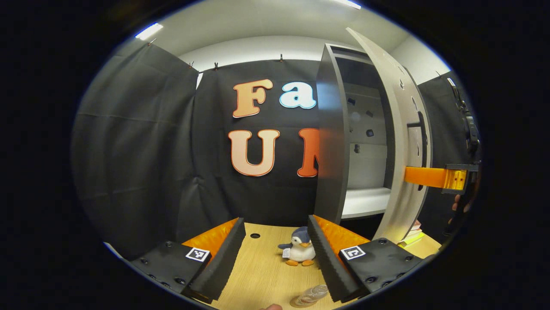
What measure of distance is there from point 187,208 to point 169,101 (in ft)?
2.524

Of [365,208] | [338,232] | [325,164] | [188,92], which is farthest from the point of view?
[188,92]

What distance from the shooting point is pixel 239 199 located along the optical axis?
33.38 inches

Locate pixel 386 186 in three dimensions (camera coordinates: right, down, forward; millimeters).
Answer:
(558, 169, 527)

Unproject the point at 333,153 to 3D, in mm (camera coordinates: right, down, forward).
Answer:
(175, -12, 412)

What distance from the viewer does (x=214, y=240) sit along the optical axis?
8.9cm

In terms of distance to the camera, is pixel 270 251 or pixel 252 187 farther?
pixel 252 187

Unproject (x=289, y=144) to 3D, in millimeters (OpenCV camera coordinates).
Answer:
(68, -86, 790)

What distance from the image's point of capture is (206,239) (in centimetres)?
8.8

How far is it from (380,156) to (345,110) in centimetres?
44.3

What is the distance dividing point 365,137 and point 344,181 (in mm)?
414

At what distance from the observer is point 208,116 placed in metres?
0.832

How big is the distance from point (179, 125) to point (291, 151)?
2.425 ft

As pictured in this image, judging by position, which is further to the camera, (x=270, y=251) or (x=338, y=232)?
(x=270, y=251)

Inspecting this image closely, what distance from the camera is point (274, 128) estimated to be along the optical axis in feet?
2.645

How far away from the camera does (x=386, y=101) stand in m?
0.498

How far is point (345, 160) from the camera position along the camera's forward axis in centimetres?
30.9

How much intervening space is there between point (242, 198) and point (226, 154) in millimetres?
338

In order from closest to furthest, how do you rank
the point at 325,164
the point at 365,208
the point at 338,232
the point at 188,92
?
1. the point at 338,232
2. the point at 365,208
3. the point at 325,164
4. the point at 188,92

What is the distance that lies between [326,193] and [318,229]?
0.386 metres

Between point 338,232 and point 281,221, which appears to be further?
point 281,221

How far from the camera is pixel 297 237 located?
41.4 centimetres

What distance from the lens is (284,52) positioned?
0.795m
